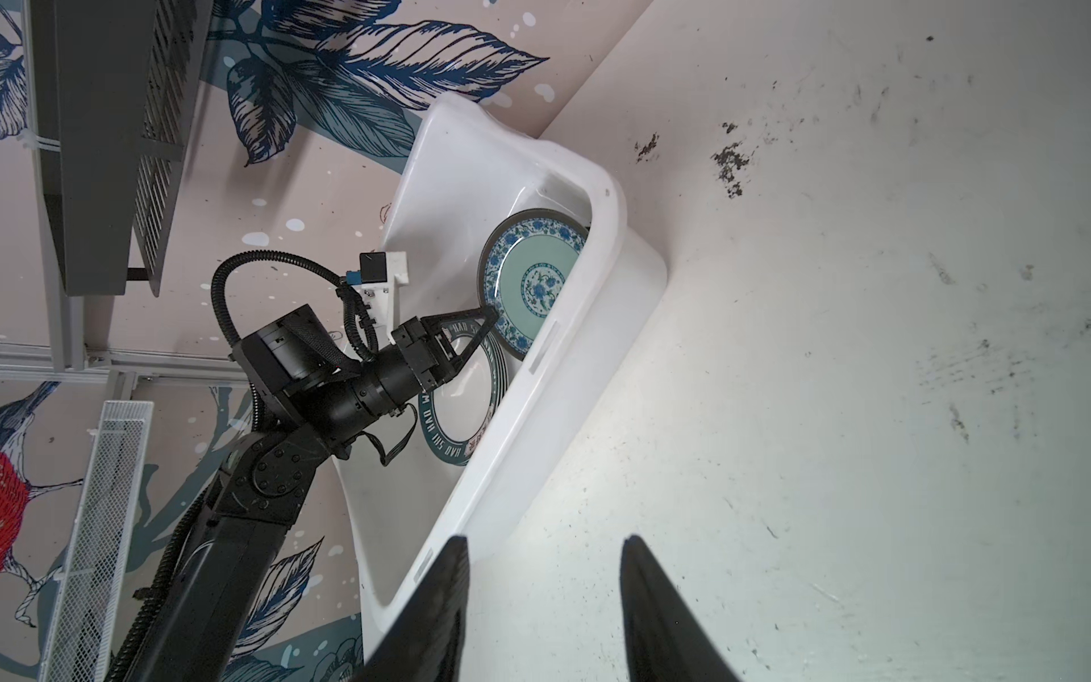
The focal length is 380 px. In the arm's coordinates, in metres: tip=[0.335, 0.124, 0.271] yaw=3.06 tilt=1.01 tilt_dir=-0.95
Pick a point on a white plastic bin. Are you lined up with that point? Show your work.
White plastic bin: at (483, 174)
Where the gripper would land if lowered vertically: (803, 473)
Gap right in the image ≈ -0.273 m
Gap up in the image ≈ 0.316 m
Image right, in the arm's axes = (cos(yaw), sin(yaw)) = (cos(3.06), sin(3.06)) = (-0.997, 0.082)
Image up, in the arm's axes = (-sin(yaw), cos(yaw)) = (-0.082, -0.997)
Move = gap right · image right + gap up · image up = -0.273 · (-0.997, 0.082) + 0.316 · (-0.082, -0.997) = (0.246, -0.337) m
New position = tip + move = (0.335, 0.124) + (0.246, -0.337) = (0.581, -0.213) m
Length of the move = √(0.246² + (-0.337)²) = 0.417 m
Lined up (within 0.02 m)? 0.417 ≥ 0.02, so no
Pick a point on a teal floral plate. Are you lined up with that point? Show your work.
Teal floral plate: at (536, 245)
Where the gripper would land if lowered vertically: (803, 473)
Gap right in the image ≈ -0.188 m
Gap up in the image ≈ 0.201 m
Image right, in the arm's axes = (cos(yaw), sin(yaw)) = (cos(3.06), sin(3.06)) = (-0.997, 0.082)
Image up, in the arm's axes = (-sin(yaw), cos(yaw)) = (-0.082, -0.997)
Move = gap right · image right + gap up · image up = -0.188 · (-0.997, 0.082) + 0.201 · (-0.082, -0.997) = (0.171, -0.216) m
New position = tip + move = (0.335, 0.124) + (0.171, -0.216) = (0.506, -0.092) m
Length of the move = √(0.171² + (-0.216)²) = 0.275 m
Lined up (within 0.02 m)? 0.275 ≥ 0.02, so no
